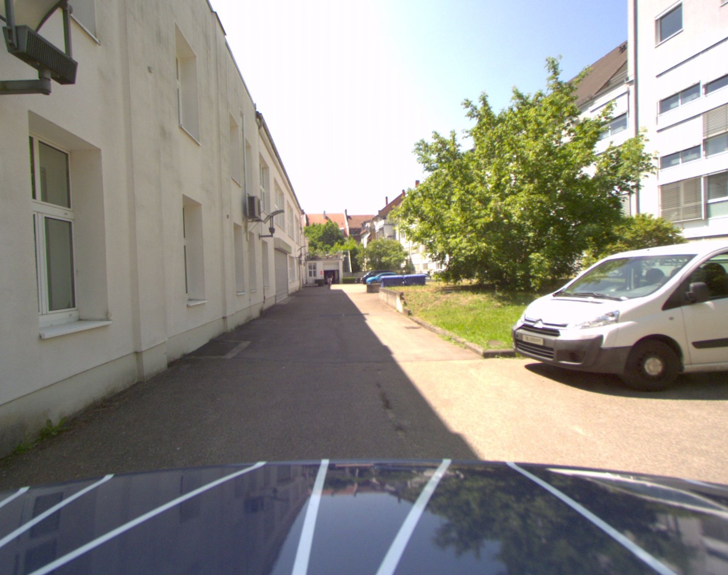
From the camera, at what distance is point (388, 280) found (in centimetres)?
2040

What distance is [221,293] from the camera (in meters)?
9.32

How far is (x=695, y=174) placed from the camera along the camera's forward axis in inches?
801

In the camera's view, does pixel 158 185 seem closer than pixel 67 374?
No

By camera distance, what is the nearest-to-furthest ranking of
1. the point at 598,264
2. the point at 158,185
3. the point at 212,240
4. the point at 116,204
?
1. the point at 116,204
2. the point at 158,185
3. the point at 598,264
4. the point at 212,240

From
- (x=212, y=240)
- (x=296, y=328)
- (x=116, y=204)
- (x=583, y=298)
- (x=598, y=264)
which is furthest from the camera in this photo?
(x=296, y=328)

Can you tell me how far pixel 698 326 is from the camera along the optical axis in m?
4.88

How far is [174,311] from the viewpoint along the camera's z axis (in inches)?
255

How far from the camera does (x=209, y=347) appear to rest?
825 cm

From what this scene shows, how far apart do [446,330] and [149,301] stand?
21.0 feet

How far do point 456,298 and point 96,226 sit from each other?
1091 centimetres

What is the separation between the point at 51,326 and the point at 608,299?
7.00 meters

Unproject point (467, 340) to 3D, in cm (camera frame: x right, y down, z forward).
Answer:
(200, 106, 756)

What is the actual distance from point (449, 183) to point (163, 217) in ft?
41.3

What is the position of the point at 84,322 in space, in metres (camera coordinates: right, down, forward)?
(-3.64, 0.46, 4.28)

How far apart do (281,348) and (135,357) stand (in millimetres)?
3705

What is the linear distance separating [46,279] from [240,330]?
22.7 ft

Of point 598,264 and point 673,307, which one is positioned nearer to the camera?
point 673,307

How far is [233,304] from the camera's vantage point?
1016 cm

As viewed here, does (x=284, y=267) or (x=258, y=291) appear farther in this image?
(x=284, y=267)

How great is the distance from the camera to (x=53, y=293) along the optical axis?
13.9 feet

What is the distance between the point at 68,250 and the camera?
423 cm

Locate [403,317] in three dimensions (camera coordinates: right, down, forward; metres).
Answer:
(1.20, 1.00, 12.40)
